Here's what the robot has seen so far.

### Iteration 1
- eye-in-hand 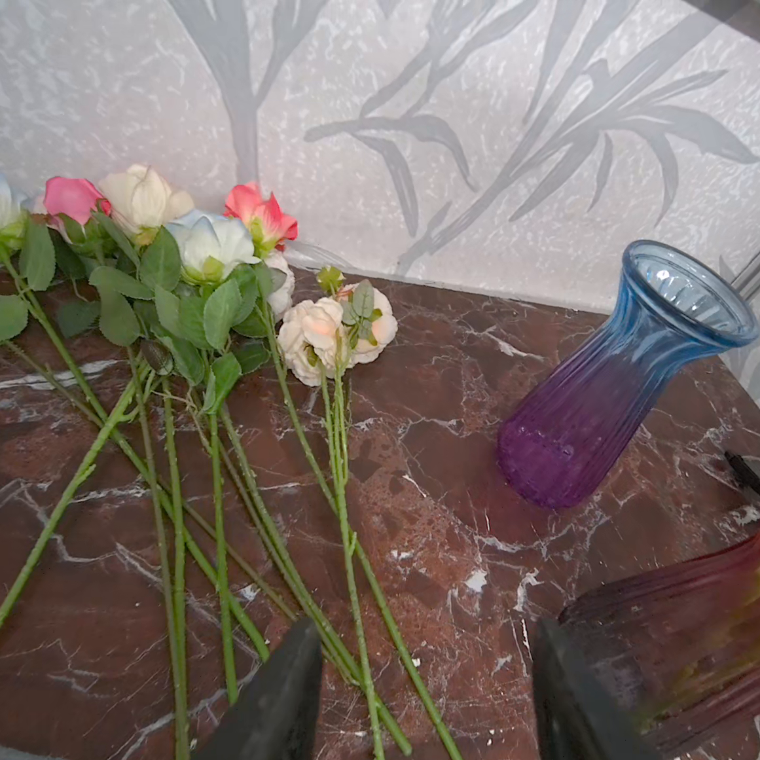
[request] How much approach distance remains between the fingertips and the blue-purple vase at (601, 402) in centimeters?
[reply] Still 24.2 centimetres.
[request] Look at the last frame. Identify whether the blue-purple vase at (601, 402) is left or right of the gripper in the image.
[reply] Right.

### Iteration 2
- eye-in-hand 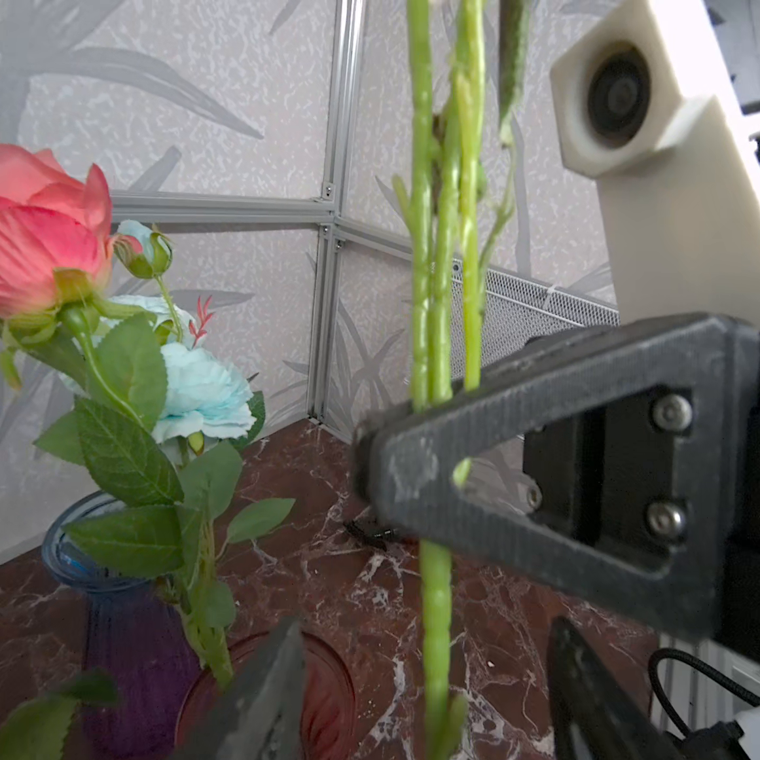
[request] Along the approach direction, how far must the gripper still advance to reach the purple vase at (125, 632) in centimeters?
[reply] Close to 16.9 centimetres.

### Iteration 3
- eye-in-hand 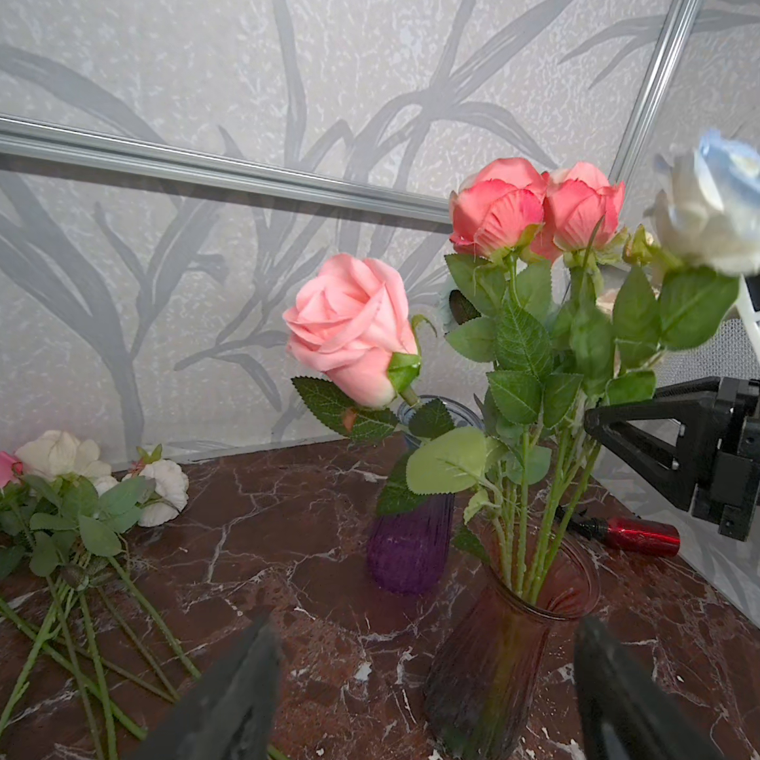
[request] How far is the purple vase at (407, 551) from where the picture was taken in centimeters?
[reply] I'd estimate 52.0 centimetres.

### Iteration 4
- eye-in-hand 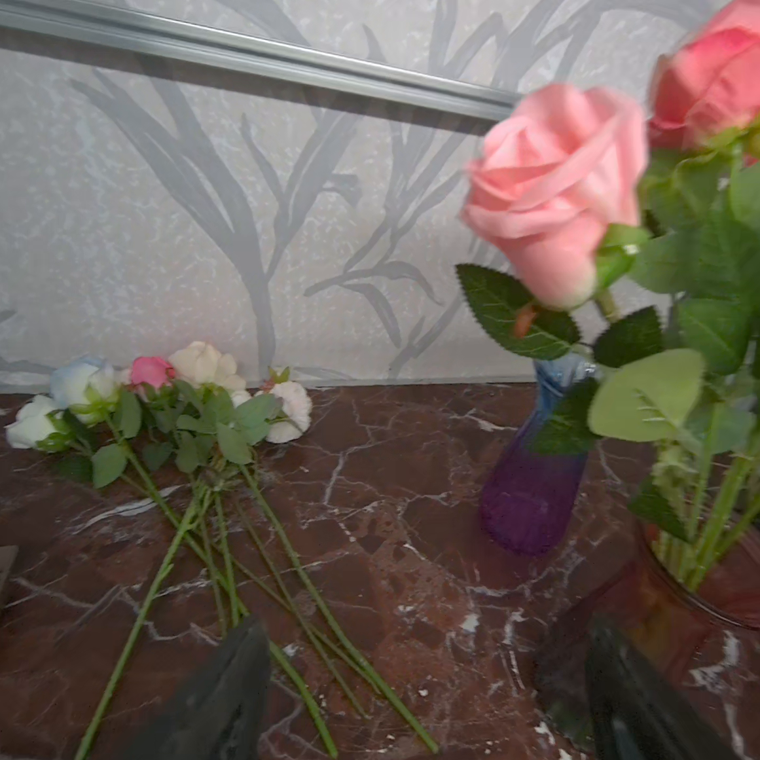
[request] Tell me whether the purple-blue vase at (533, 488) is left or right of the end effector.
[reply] right
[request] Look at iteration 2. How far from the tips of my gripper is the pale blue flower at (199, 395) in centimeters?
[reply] 17.7 centimetres in a straight line.
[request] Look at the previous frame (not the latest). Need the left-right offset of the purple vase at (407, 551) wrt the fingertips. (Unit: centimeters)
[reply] Looks like 1.5 centimetres left.
